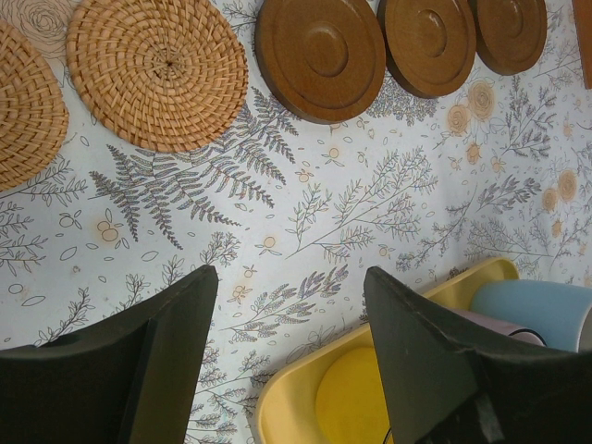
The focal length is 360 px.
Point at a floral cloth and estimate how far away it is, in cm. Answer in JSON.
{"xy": [420, 189], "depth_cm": 33.0}
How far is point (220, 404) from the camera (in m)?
0.257
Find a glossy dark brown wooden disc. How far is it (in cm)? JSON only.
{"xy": [319, 48], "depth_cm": 27.0}
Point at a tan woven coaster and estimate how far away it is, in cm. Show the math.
Location: (157, 67)
Endpoints: (71, 75), (247, 75)
Span in the image = 247 − 71 = 176 px
Real span ≈ 10.5 cm
Distance = focal length × real span ÷ span in the image = 360 × 10.5 ÷ 176 = 21.5 cm
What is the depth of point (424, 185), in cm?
33.2
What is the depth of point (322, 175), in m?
0.284
